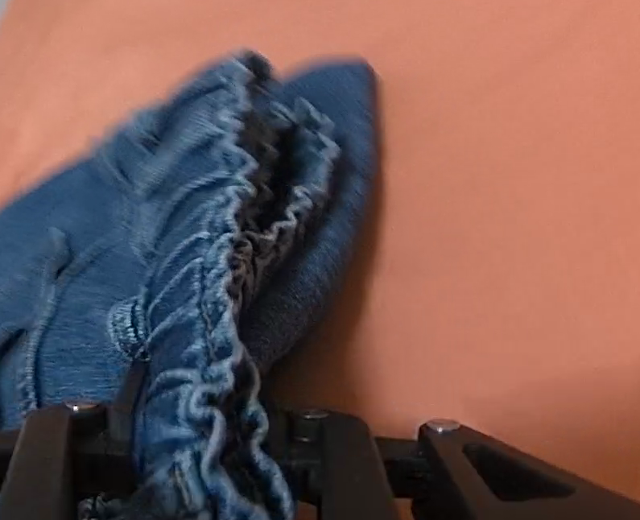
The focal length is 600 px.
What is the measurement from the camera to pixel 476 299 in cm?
16.5

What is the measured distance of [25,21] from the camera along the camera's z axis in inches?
24.49

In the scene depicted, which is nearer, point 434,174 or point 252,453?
point 252,453

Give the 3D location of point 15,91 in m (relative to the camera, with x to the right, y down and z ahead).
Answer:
(-0.288, -0.164, 0.506)

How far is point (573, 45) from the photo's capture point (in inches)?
7.24

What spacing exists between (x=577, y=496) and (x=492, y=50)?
0.172 metres

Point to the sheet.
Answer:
(529,18)

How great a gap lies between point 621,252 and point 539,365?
3.7cm

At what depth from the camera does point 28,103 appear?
461 millimetres

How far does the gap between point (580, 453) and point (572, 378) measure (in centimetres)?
1.9

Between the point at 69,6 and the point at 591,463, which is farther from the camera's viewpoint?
the point at 69,6

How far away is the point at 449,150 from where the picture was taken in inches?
7.68

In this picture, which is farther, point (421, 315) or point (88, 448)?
point (421, 315)

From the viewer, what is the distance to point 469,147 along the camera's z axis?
0.628ft

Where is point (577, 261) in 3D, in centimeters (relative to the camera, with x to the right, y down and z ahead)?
(7.0, 0.1, 15.2)

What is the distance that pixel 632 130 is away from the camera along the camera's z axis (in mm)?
160

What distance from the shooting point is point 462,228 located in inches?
7.04

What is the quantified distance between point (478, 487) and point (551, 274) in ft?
0.309

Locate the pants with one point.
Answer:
(59, 275)
